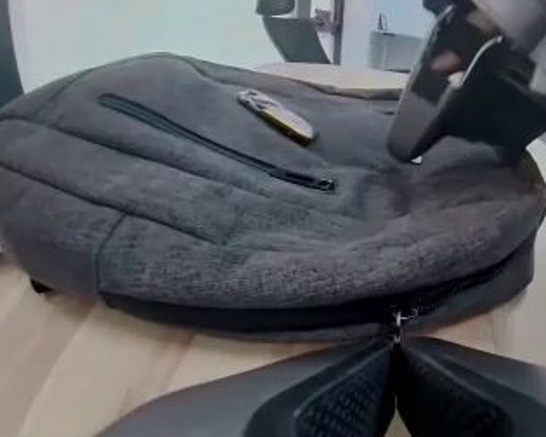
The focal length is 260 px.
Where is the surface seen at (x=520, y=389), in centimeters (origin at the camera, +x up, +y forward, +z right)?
(-4.8, 4.0, 5.8)

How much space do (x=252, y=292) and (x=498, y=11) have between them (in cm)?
17.4

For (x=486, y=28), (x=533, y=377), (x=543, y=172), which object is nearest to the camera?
(x=533, y=377)

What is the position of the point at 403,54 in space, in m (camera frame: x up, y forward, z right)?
(1.863, 2.357, 1.290)

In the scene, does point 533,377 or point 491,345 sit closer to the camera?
point 533,377

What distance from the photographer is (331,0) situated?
1844mm

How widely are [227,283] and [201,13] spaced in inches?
42.77

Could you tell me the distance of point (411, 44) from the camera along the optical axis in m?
2.262

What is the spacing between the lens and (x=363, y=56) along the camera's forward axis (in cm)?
218.3

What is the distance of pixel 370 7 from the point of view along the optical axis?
1.886 meters

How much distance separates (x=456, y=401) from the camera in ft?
0.180

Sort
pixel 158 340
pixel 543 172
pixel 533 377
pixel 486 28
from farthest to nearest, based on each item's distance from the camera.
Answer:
pixel 543 172, pixel 158 340, pixel 486 28, pixel 533 377

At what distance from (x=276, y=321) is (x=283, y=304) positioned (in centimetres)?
1.4

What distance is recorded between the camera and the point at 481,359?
0.201ft

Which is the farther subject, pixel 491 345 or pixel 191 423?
pixel 491 345

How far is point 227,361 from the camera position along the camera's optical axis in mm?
122

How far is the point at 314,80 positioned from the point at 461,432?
0.660m

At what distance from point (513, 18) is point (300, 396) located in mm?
166

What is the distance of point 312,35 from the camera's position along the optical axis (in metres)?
1.182

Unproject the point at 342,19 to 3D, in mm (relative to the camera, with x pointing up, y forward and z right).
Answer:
(1834, 2027, 483)

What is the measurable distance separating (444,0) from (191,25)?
102.1 centimetres

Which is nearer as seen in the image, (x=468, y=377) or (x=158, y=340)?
(x=468, y=377)

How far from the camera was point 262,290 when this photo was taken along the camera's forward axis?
0.407 feet
